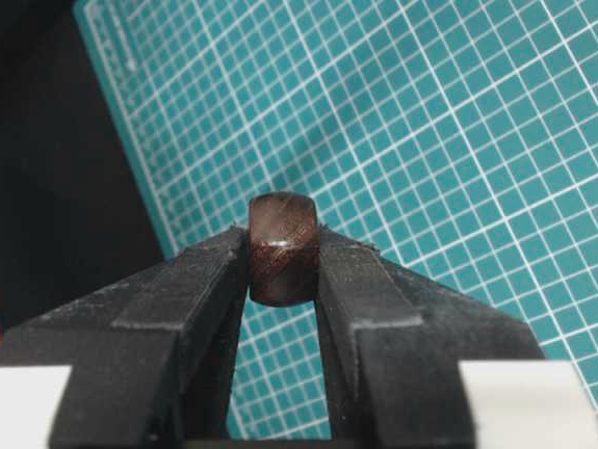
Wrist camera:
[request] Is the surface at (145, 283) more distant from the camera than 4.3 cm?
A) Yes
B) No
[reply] A
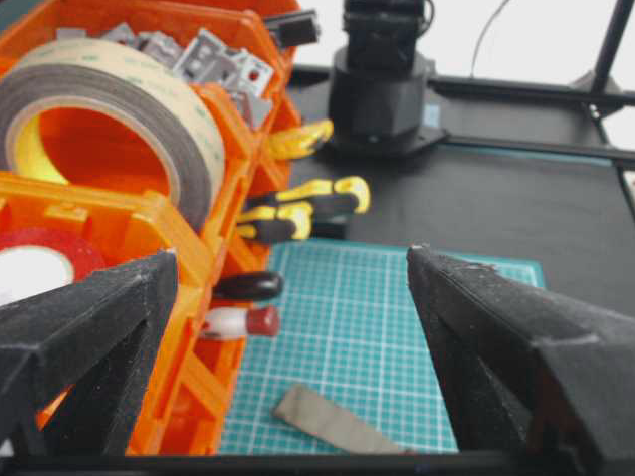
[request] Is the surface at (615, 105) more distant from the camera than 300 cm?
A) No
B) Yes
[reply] A
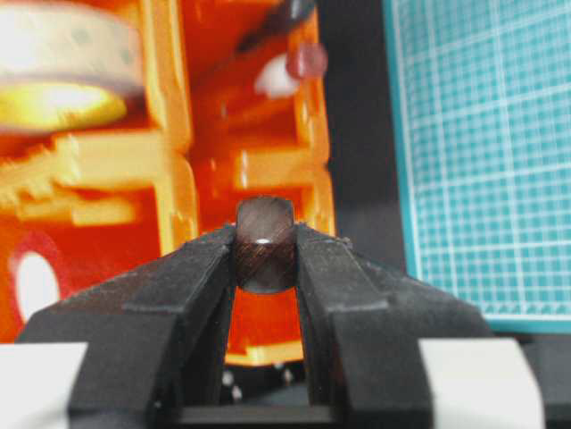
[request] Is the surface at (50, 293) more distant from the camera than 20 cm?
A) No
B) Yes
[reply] B
